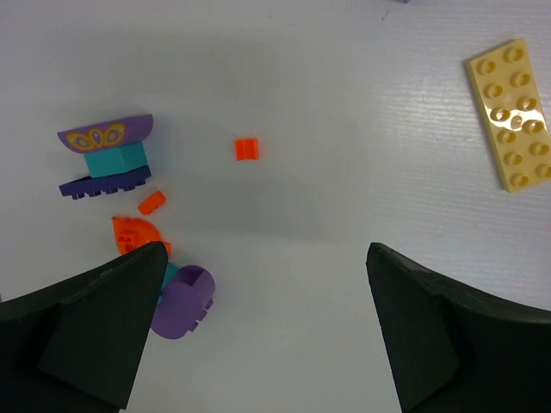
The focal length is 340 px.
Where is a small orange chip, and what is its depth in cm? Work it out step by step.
Location: (151, 202)
Opposite edges: (141, 212), (164, 193)
Size in pixels = sqrt((164 - 141)**2 + (212 - 193)**2) = 30 px
Real size ~ 2.6 cm
Depth = focal length * real size / size in pixels = 340 * 2.6 / 30 = 29.5 cm
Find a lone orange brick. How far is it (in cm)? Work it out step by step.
Location: (247, 149)
Opposite edges: (235, 150), (259, 148)
Size in pixels = sqrt((259 - 235)**2 + (150 - 148)**2) = 24 px
Real size ~ 1.8 cm
Depth = focal length * real size / size in pixels = 340 * 1.8 / 24 = 25.5 cm
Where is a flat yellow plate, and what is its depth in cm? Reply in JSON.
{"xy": [514, 116], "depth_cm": 21.8}
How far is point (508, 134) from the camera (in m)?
0.222
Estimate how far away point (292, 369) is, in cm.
32.3
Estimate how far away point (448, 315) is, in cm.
7.8
